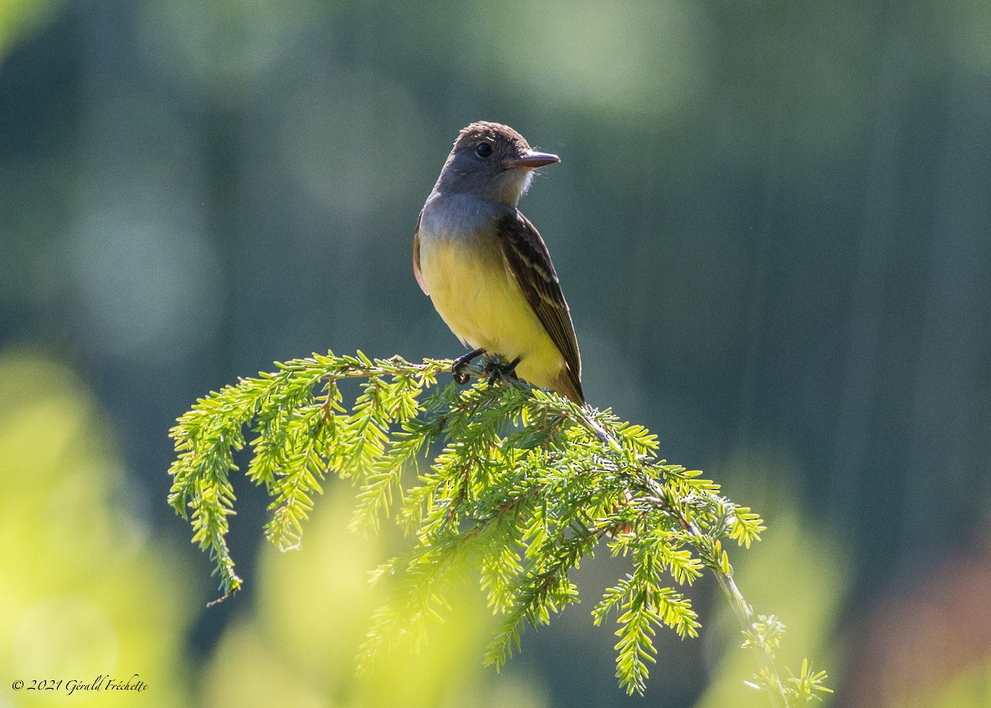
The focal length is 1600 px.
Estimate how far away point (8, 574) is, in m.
0.442
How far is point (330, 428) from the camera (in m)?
0.588
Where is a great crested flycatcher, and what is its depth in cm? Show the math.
Position in the image: (497, 262)
Endpoints: (461, 131), (532, 383)
Span in the image = √((532 − 461)² + (383 − 131)²) = 262 px
Actual span ≈ 12.7 cm
Distance = focal length × actual span / span in the image = 1600 × 12.7 / 262 = 77.6 cm
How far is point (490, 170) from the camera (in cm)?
82.9
